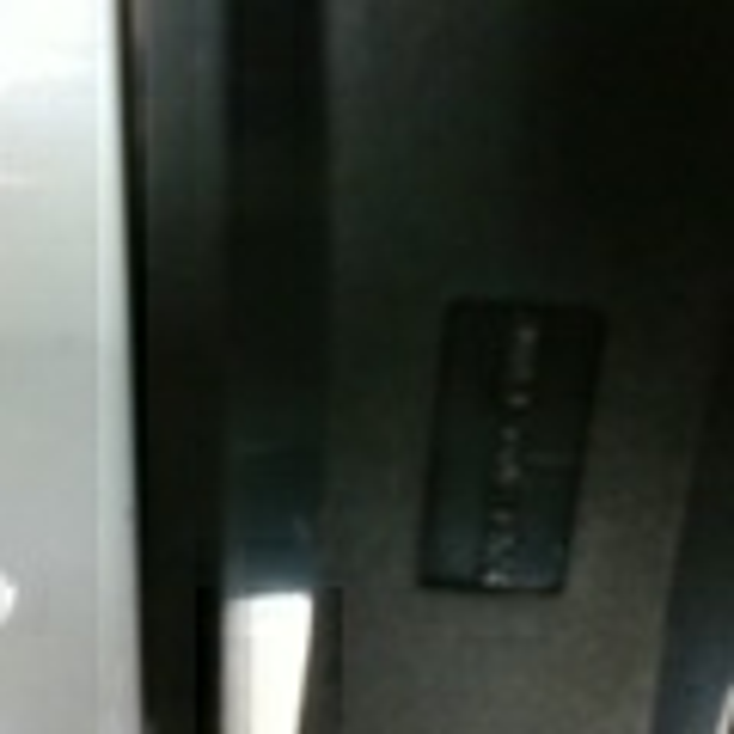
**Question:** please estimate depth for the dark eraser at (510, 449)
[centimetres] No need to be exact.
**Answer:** 6 cm.

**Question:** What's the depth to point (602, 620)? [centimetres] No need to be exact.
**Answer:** 6 cm.

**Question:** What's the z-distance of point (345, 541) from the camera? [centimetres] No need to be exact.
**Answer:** 6 cm.

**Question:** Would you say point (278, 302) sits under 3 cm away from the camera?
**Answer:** No.

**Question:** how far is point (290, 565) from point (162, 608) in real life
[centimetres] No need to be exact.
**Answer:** 1 cm.

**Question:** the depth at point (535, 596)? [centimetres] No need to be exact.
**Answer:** 6 cm.

